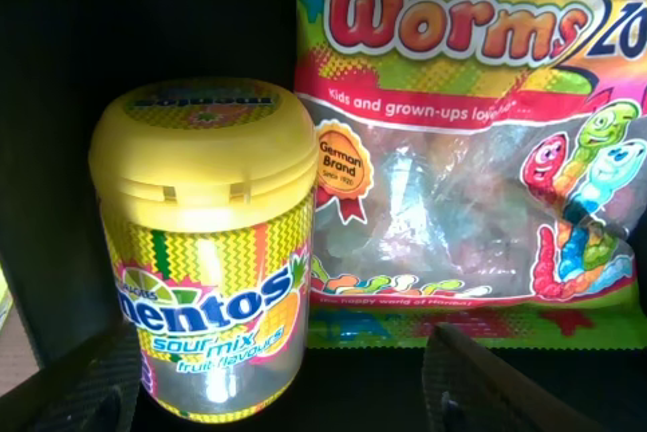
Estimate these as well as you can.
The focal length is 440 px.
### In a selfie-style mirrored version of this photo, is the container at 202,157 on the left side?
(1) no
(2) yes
1

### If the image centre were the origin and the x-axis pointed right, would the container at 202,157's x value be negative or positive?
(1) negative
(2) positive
1

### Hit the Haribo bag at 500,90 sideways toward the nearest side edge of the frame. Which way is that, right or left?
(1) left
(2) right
2

